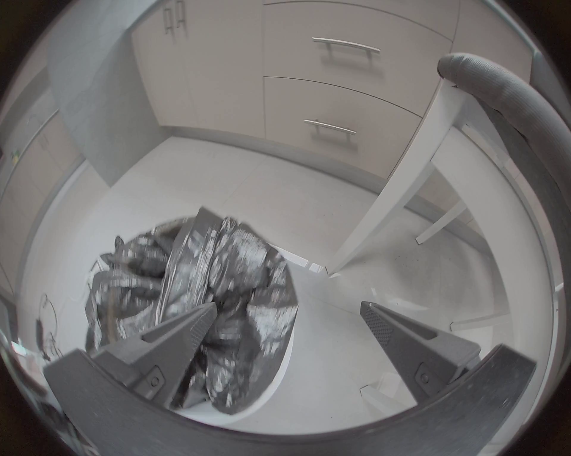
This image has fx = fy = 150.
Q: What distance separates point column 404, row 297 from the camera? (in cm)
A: 36 centimetres
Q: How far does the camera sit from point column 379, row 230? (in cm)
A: 20 centimetres
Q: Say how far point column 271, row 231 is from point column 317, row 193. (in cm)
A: 23 centimetres
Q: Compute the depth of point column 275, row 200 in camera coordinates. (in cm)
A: 52 centimetres
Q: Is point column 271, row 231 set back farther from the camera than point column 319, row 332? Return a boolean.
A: true
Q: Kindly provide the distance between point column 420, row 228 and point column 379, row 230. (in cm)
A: 49 centimetres
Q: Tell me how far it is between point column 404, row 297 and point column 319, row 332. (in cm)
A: 28 centimetres
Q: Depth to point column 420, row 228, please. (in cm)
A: 49 centimetres
